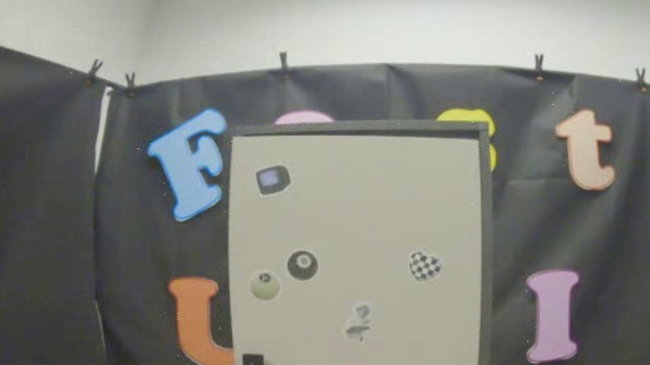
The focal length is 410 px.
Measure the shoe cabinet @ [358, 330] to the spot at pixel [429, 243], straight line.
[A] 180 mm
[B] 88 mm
[A] 180 mm
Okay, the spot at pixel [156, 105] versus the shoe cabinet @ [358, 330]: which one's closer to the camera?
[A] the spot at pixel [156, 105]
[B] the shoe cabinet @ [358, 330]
[B] the shoe cabinet @ [358, 330]
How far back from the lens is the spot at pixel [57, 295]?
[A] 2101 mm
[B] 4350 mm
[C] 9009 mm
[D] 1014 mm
[D] 1014 mm
